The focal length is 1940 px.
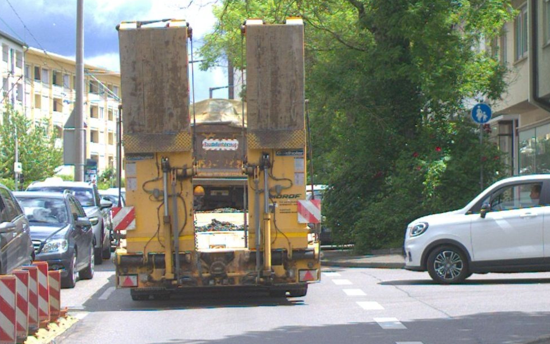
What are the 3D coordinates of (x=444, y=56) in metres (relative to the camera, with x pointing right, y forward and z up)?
(3.51, 40.35, 2.37)

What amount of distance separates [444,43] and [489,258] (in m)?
11.0

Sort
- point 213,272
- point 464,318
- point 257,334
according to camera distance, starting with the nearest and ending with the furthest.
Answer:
point 257,334 < point 464,318 < point 213,272

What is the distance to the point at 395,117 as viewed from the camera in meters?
40.7

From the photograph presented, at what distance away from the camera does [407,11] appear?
4022 cm

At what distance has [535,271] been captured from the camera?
28.1 metres

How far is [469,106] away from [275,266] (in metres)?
17.3

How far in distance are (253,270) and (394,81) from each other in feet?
57.2

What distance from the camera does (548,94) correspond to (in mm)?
46337

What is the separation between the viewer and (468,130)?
40181 mm

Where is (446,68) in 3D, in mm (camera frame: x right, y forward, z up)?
(3565, 40604, 2142)

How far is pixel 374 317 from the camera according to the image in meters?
21.7

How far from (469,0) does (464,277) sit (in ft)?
40.2

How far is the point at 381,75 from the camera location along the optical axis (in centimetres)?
4123

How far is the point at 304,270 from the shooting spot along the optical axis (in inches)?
929

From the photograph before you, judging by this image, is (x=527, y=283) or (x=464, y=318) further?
(x=527, y=283)

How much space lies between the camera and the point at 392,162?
137ft

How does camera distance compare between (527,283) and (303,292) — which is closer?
(303,292)

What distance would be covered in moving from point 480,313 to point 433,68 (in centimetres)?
1886

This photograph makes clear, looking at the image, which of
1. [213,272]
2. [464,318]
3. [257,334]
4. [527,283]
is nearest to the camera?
[257,334]

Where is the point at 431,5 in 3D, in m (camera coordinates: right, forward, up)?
(3.23, 40.04, 3.39)

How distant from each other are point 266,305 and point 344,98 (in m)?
17.3

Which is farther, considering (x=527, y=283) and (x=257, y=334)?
(x=527, y=283)
